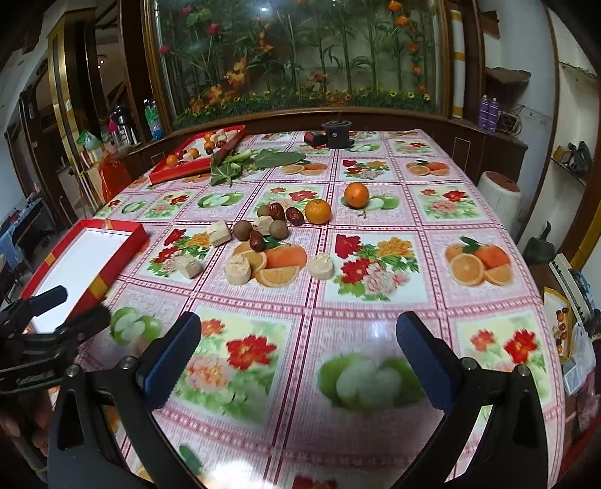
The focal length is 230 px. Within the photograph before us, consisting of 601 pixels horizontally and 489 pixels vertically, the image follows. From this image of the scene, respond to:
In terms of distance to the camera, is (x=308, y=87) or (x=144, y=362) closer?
(x=144, y=362)

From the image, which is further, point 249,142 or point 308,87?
point 308,87

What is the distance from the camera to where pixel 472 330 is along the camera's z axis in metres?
0.15

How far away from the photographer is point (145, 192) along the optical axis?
47.1cm

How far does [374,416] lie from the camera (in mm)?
124

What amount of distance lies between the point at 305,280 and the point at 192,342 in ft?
0.48

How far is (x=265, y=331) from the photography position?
18.9 centimetres

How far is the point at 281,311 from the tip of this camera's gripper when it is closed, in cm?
7.8

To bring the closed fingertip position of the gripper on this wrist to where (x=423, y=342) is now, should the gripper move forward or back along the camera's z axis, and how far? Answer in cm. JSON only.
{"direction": "back", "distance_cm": 5.2}

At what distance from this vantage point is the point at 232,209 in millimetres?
340

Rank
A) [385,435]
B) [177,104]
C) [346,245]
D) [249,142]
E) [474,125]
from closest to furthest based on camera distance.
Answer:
[385,435], [346,245], [249,142], [474,125], [177,104]

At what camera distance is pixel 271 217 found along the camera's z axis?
0.28m

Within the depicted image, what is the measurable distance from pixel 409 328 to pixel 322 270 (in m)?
0.13

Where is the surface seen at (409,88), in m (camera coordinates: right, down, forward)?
(0.654, -0.930, 0.998)

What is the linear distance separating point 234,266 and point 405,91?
140.2 centimetres

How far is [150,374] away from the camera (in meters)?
0.06

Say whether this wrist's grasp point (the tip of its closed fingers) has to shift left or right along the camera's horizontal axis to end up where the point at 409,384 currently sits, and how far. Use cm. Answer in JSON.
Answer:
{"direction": "right", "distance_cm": 8.2}

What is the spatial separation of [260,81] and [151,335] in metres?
1.40

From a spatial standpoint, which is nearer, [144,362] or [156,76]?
[144,362]

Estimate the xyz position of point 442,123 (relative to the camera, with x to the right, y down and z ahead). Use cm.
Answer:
(82.7, -71.0, 98.8)

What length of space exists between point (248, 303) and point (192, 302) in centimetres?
6.2

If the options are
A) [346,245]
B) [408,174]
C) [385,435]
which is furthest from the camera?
[408,174]

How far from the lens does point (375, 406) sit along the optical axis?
0.425ft

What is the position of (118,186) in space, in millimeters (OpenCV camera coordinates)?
(-1238, -426, 1199)

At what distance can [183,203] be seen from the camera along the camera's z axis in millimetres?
386

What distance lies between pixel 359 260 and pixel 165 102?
1.65 meters

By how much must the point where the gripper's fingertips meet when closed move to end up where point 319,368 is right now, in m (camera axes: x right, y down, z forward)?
(0.016, 0.055, 0.030)
